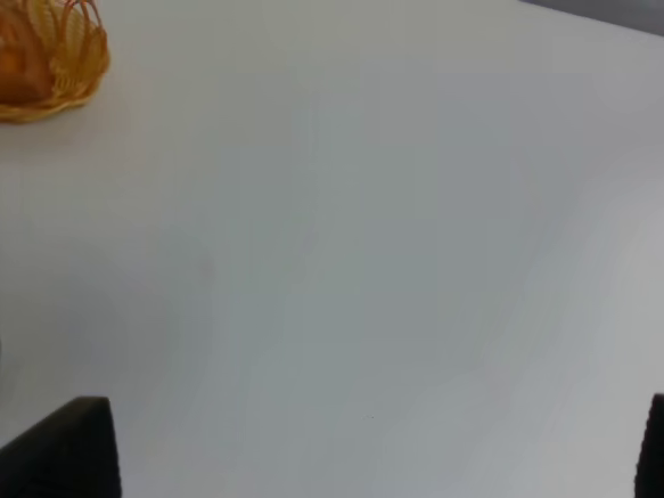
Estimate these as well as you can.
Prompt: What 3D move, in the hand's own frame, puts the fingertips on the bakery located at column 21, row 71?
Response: 0.214 m to the left, then 0.020 m up, then 0.374 m forward

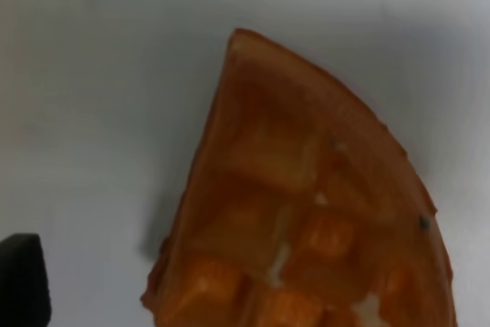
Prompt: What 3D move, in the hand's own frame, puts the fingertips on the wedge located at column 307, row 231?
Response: 0.006 m to the right, then 0.003 m up, then 0.009 m forward

